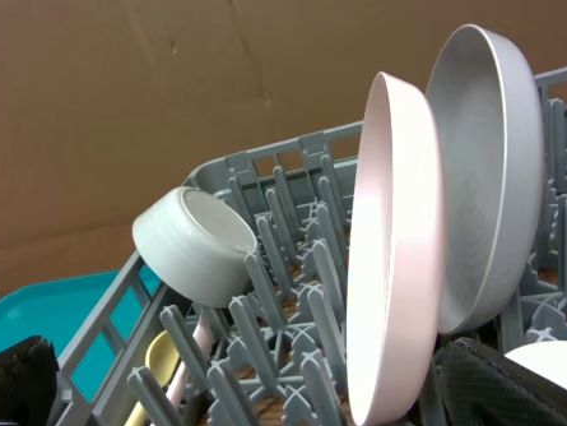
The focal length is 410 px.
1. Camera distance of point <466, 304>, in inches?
8.2 inches
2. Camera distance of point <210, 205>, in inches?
14.3 inches
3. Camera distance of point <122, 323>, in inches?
17.4 inches
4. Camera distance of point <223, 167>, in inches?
19.9 inches
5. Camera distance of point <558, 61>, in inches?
20.3 inches
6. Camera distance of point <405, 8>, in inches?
20.0 inches
